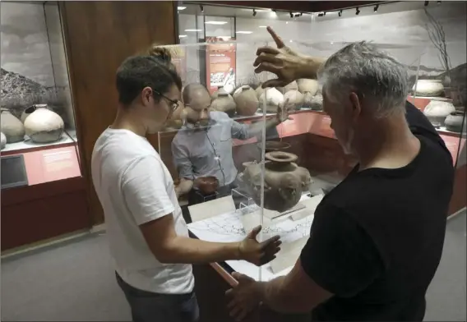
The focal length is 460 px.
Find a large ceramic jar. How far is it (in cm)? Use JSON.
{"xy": [277, 181], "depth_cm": 190.4}
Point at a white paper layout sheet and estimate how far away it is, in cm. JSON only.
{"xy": [238, 234], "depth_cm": 212.3}
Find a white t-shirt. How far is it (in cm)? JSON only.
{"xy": [134, 207], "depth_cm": 153.0}
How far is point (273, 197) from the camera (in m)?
1.92
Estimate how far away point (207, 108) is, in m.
2.56
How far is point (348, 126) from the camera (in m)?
1.34
